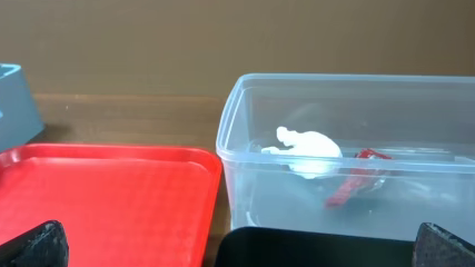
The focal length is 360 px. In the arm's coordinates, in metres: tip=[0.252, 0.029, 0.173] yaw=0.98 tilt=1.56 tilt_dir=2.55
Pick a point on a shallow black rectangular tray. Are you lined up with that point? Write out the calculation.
Shallow black rectangular tray: at (261, 251)
Spot straight below the gripper: below the picture
Error right in the picture ≈ 0.013 m
Error up in the picture ≈ 0.148 m
Picture right, in the arm's axes = (cos(yaw), sin(yaw)) = (cos(0.98), sin(0.98)) = (0.557, 0.830)
Picture up, in the arm's axes = (-sin(yaw), cos(yaw)) = (-0.830, 0.557)
Move = error right × picture right + error up × picture up = 0.013 × (0.557, 0.830) + 0.148 × (-0.830, 0.557) = (-0.116, 0.093) m
Goal = tip + move = (0.252, 0.029) + (-0.116, 0.093) = (0.136, 0.122) m
Length of the move = √((-0.116)² + 0.093²) = 0.149 m
Lined up (within 0.02 m)? 0.149 ≥ 0.02, so no
